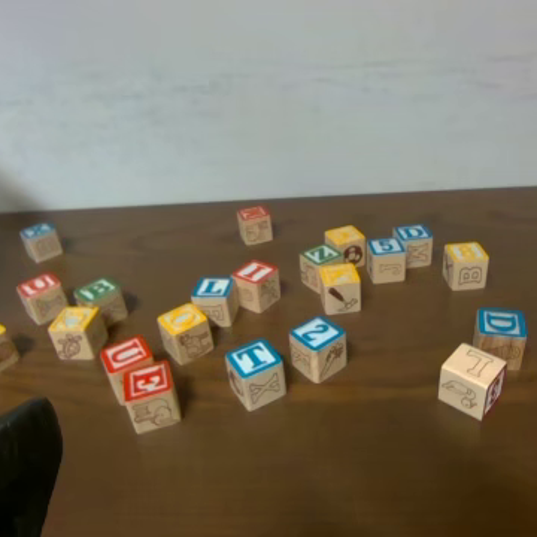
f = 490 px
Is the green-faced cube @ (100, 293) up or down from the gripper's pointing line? Down.
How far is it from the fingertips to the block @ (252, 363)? About 8.9 inches.
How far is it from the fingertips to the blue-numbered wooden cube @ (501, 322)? About 11.0 inches.
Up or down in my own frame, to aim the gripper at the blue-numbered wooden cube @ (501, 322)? Down.
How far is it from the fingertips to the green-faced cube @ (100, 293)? About 14.0 inches.
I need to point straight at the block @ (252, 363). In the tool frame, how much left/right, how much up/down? 1.3 inches to the left, 4.7 inches down.
